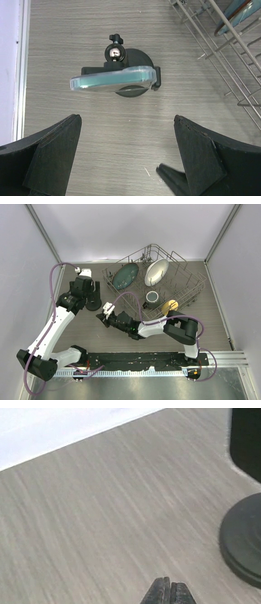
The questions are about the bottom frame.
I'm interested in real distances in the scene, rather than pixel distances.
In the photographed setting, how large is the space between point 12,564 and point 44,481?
116 millimetres

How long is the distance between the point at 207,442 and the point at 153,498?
11.1 cm

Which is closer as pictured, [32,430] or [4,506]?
[4,506]

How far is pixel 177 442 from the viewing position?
449mm

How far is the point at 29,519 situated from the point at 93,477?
86 mm

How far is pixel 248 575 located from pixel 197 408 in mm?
280

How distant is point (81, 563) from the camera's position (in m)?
0.340

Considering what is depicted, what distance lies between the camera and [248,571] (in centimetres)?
29.0

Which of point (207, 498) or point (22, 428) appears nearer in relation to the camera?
point (207, 498)

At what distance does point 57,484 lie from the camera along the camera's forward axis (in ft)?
1.398

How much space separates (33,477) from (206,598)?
0.257 metres

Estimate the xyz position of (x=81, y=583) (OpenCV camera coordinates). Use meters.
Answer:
(-0.044, 0.071, 0.324)

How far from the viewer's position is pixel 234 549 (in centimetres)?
30.7

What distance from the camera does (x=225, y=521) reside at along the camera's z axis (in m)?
0.334

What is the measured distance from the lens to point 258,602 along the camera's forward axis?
280 mm

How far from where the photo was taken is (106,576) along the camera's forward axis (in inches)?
12.78

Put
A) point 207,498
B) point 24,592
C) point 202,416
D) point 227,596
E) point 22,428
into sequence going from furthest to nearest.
point 22,428 → point 202,416 → point 207,498 → point 24,592 → point 227,596

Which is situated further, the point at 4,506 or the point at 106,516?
the point at 4,506

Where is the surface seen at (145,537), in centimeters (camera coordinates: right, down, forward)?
(1.5, 3.1, 35.0)

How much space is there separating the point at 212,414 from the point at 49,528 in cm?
26.1

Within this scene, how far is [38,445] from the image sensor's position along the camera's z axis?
54.4cm

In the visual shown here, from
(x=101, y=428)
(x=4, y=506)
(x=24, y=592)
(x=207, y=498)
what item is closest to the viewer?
(x=24, y=592)

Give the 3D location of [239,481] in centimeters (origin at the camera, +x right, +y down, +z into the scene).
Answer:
(12.0, -2.7, 38.4)
